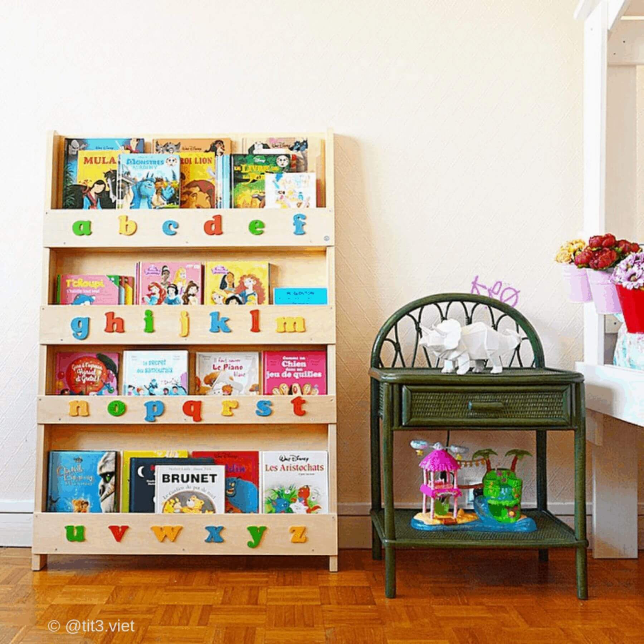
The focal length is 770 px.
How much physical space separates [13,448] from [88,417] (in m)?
0.40

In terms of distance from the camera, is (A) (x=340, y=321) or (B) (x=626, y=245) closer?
(B) (x=626, y=245)

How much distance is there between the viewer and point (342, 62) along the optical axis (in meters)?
2.59

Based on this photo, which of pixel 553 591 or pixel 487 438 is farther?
pixel 487 438

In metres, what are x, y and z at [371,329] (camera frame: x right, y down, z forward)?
(0.16, 0.03, 2.57)

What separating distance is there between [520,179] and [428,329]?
2.41ft

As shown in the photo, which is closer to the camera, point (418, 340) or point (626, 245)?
point (626, 245)

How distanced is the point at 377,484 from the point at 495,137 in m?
1.21

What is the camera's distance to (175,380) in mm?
2398

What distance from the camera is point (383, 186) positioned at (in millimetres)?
2580

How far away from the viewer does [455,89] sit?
2.58 m

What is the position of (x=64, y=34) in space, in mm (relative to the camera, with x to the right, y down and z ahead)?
(-869, -970, 2600)

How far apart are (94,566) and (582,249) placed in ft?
5.64

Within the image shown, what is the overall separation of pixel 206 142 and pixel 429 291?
878 mm

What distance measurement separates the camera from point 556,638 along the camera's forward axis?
1791mm

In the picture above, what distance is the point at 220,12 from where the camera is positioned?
2605mm

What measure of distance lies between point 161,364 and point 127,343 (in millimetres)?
129

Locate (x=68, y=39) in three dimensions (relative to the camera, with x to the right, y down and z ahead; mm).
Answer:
(-855, -955, 2600)

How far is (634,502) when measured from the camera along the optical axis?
245 cm

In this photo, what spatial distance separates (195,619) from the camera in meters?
1.90

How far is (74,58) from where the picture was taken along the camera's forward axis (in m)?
2.60
